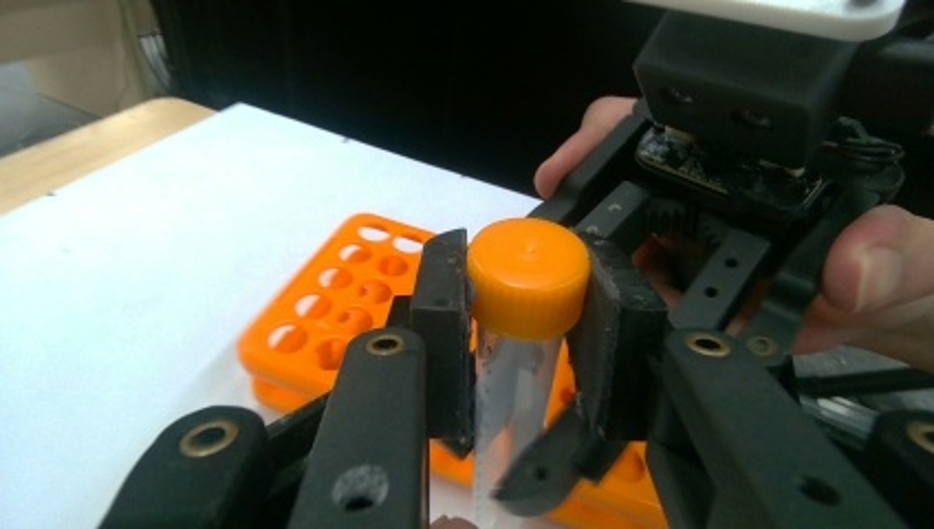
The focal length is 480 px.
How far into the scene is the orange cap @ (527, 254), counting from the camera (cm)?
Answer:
9.4 centimetres
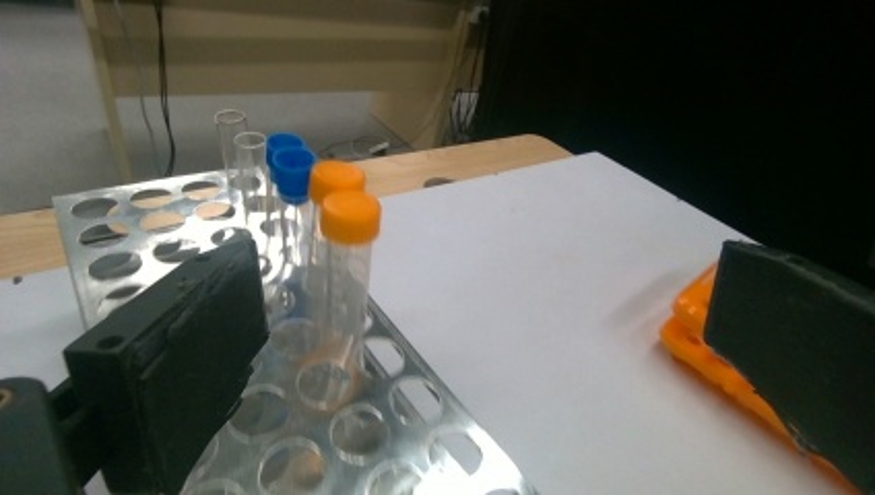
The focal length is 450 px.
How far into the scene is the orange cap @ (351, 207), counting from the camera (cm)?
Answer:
15.3 centimetres
